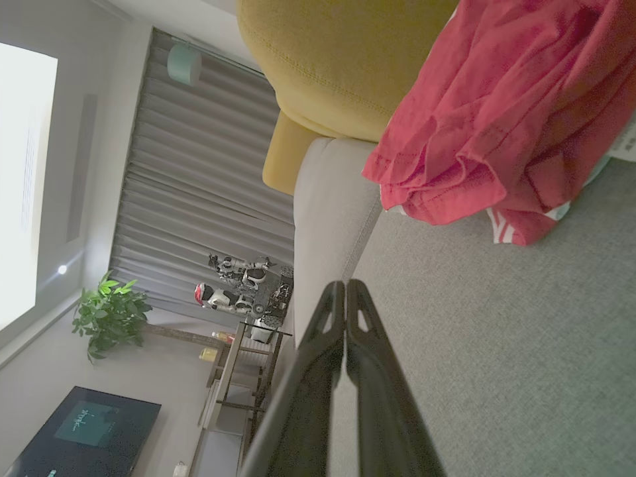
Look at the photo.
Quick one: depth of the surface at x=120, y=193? around 369.3 cm
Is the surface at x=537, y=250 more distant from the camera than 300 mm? no
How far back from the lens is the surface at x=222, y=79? around 354.4 cm
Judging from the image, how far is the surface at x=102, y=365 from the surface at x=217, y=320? around 134.1 cm
